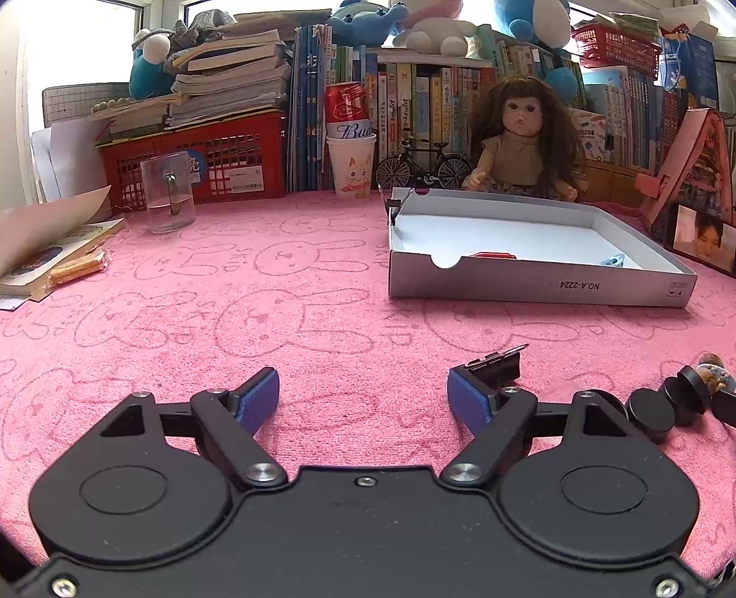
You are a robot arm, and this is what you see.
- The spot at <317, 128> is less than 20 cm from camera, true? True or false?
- False
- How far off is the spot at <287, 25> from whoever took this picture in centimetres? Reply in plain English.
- It's 44.9 cm away.
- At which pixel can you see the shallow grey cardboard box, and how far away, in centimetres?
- <543, 285>, 22.8 cm
